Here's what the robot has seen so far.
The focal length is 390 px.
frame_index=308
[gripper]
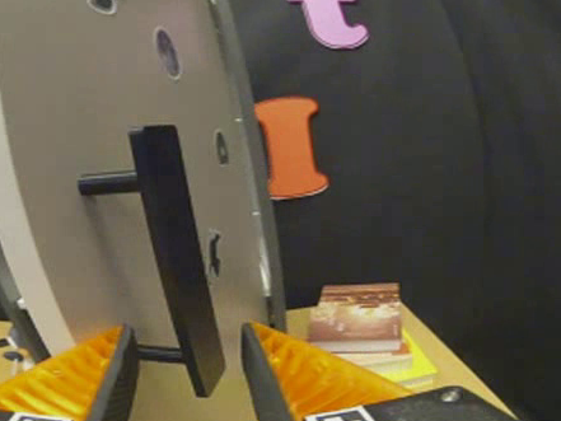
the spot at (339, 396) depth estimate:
0.10 m
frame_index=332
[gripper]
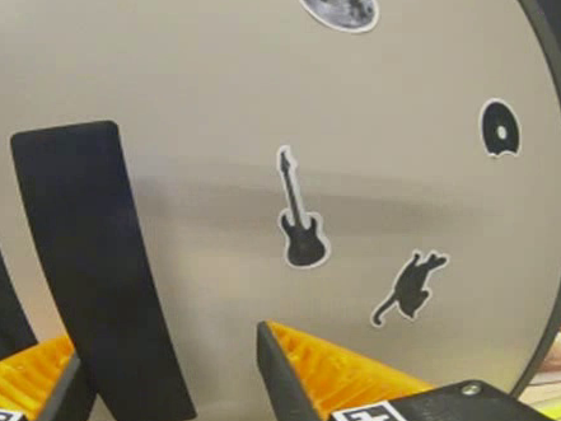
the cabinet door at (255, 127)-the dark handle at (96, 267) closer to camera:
The dark handle
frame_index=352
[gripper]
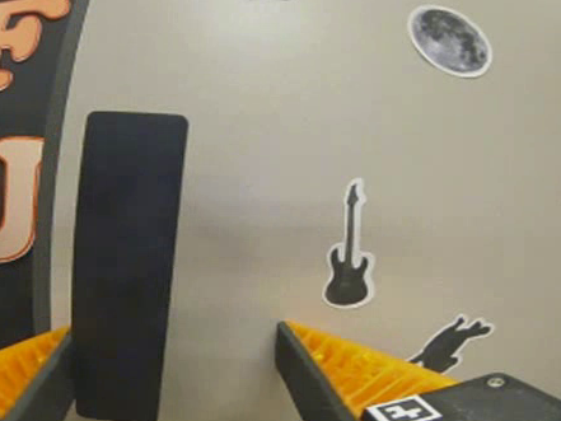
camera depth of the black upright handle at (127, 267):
0.12 m
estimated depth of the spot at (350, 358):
0.12 m
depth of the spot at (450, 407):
0.07 m
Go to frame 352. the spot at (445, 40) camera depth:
0.18 m
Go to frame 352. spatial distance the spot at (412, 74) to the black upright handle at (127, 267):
0.16 m
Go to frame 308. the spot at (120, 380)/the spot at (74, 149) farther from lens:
The spot at (74, 149)
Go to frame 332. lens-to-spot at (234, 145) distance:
0.15 m
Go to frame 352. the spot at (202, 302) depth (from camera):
0.15 m
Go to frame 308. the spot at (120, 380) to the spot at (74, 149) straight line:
0.10 m
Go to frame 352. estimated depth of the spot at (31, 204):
0.49 m
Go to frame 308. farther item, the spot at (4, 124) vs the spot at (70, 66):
The spot at (70, 66)
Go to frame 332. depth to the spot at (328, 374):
0.11 m
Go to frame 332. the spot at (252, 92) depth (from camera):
0.15 m
